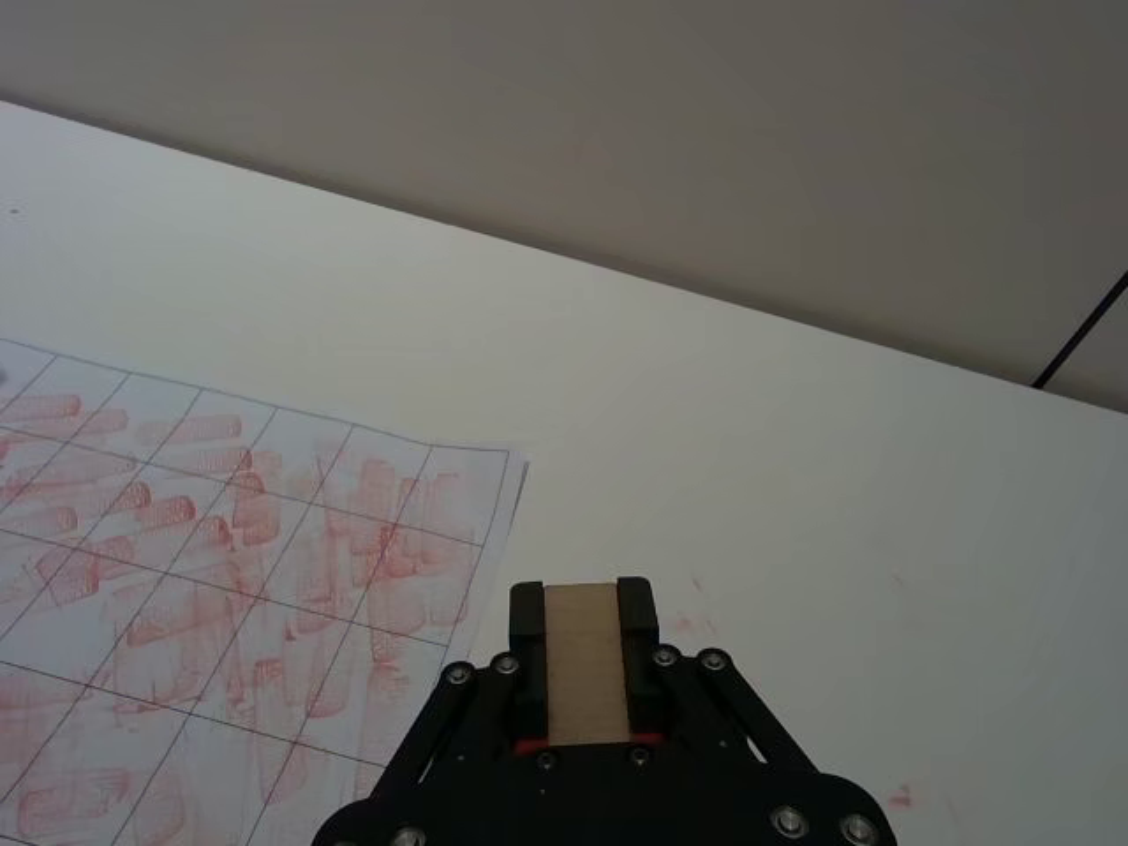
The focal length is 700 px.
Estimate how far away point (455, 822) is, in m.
0.097
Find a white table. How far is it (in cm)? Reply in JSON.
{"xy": [794, 478], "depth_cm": 28.1}
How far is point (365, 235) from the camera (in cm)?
35.3
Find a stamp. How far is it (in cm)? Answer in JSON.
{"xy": [582, 658], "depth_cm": 15.0}
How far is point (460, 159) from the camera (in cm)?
34.0
